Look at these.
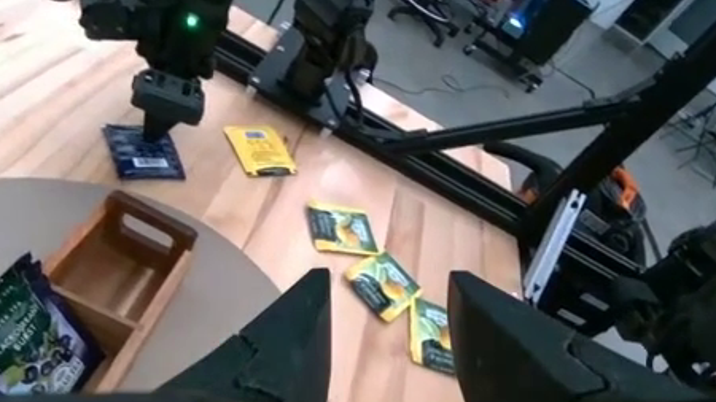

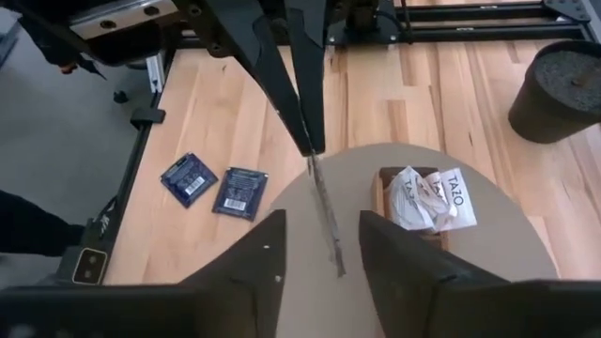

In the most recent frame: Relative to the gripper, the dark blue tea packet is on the left.
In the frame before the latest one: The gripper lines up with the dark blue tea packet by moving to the left.
